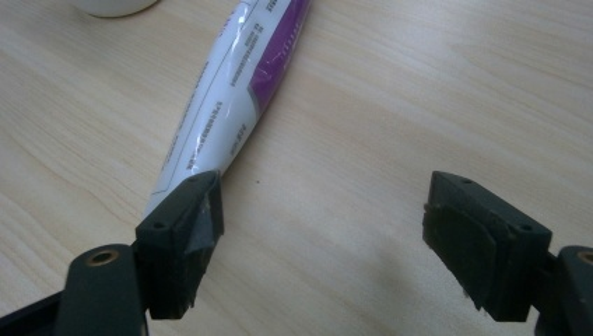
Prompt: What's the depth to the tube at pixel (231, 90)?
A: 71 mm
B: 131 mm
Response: B

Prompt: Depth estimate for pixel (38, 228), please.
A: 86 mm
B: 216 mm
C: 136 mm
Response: C

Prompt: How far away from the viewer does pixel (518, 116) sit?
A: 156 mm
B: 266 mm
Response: A

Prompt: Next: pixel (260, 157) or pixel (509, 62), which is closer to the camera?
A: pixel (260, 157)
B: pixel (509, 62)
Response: A

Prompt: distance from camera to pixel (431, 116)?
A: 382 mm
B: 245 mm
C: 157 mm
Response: C

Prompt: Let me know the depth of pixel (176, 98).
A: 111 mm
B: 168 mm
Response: B

